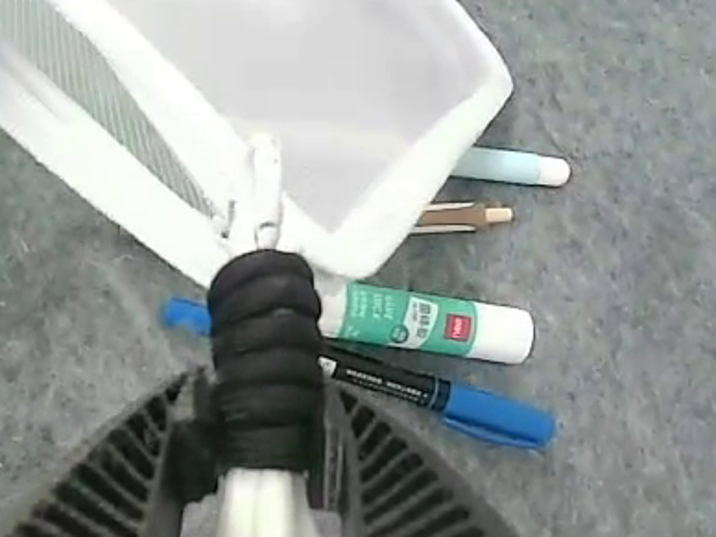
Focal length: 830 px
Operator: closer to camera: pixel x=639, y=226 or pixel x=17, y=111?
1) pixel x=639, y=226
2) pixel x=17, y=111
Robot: 2
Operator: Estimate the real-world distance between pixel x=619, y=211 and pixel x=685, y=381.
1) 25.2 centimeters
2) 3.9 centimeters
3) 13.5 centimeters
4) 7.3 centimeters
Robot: 4
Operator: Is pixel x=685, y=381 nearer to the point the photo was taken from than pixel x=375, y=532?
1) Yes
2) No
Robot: 2
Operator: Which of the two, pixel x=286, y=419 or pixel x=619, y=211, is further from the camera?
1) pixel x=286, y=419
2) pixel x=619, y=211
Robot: 2
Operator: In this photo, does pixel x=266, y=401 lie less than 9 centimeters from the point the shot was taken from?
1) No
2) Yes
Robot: 1
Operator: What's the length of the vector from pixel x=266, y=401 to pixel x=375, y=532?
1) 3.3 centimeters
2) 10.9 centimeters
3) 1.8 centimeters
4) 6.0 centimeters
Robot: 1
